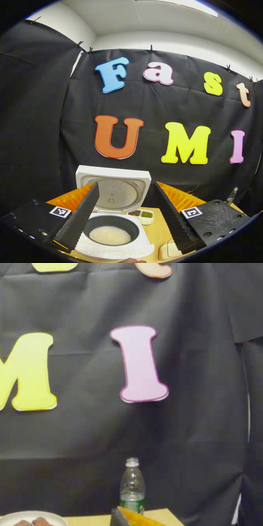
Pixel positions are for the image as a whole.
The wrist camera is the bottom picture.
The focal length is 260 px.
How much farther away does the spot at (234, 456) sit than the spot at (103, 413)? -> Approx. 13.1 centimetres.
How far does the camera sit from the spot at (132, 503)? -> Approx. 55.5 centimetres.
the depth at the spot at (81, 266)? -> Approx. 91.5 centimetres.
